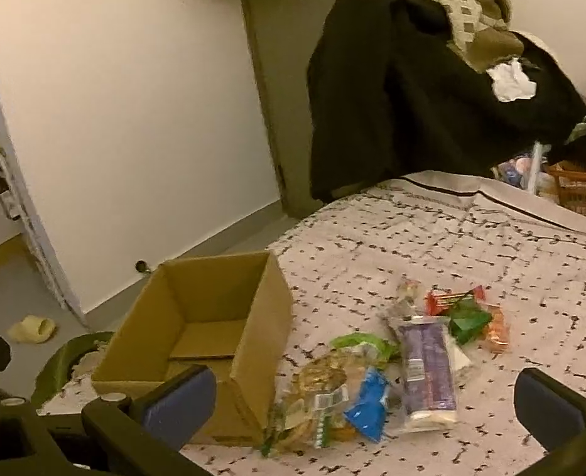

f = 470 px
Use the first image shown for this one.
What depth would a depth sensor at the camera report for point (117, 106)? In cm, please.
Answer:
approx. 141.8cm
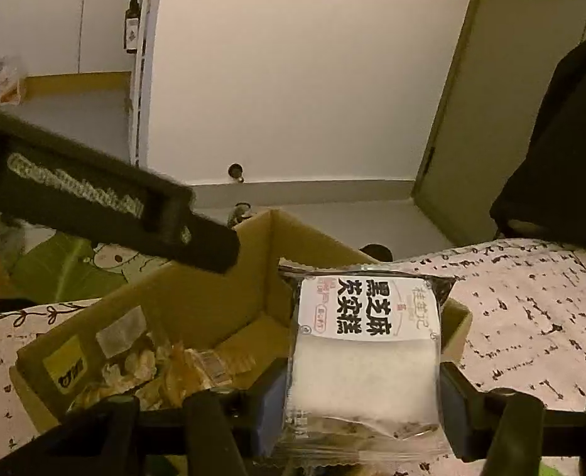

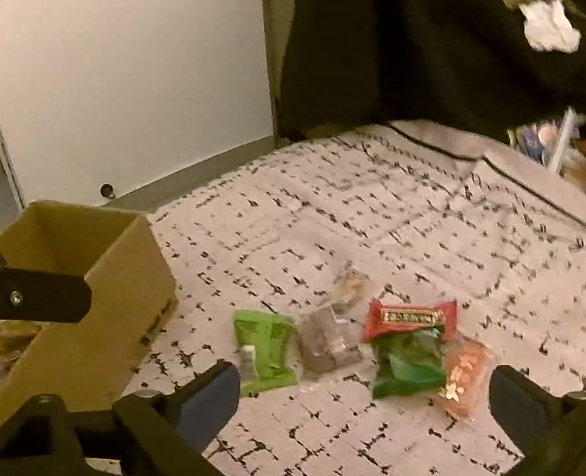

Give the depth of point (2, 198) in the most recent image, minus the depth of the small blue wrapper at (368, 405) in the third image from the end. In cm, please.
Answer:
134.5cm
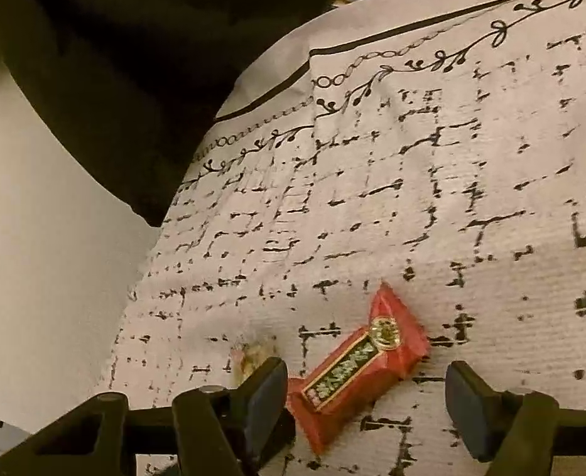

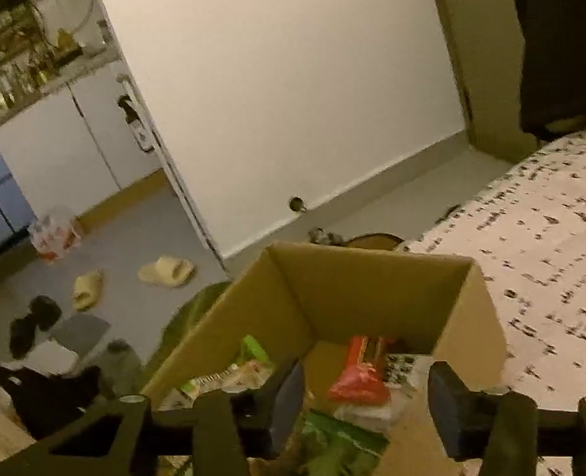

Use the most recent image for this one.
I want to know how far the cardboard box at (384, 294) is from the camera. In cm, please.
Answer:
approx. 28.0cm
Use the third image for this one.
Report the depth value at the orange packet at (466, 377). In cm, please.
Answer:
approx. 27.9cm
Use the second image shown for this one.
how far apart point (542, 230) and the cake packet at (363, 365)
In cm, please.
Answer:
approx. 50.6cm
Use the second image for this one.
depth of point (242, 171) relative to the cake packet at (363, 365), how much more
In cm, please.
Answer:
approx. 126.2cm
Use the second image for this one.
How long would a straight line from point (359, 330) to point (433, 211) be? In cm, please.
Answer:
approx. 148.5cm
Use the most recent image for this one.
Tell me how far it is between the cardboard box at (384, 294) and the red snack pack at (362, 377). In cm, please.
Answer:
approx. 5.4cm
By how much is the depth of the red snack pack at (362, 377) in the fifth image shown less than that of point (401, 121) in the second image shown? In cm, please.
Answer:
122.3cm
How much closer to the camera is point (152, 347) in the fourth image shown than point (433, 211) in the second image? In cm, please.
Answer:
120.1cm
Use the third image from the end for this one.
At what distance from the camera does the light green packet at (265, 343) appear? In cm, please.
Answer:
approx. 33.2cm
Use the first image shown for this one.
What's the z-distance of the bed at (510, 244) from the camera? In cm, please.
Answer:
approx. 58.0cm
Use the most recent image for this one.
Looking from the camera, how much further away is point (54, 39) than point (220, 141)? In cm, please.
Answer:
approx. 110.4cm
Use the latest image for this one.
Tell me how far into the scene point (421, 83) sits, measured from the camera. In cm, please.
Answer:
approx. 140.7cm
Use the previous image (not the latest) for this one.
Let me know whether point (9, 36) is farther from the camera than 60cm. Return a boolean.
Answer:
false
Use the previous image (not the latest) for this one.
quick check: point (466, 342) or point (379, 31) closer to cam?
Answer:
point (466, 342)
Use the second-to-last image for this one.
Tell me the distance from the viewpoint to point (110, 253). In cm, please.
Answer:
approx. 136.9cm
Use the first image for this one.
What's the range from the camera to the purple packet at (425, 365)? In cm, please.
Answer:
approx. 39.9cm
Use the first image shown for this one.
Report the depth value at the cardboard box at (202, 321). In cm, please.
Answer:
approx. 60.3cm
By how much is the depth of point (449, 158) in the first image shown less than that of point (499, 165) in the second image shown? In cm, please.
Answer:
56.7cm
